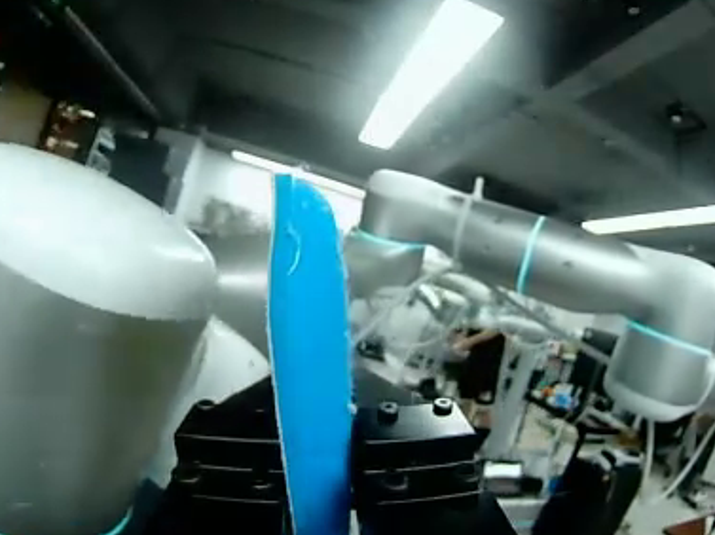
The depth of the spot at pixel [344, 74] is three hundred seven centimetres.
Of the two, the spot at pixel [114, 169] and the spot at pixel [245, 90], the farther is the spot at pixel [245, 90].
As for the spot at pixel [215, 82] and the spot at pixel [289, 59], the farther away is the spot at pixel [215, 82].
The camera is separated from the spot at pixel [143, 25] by two hundred eighty centimetres.
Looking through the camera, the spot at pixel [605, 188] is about three hundred thirty-two centimetres away.
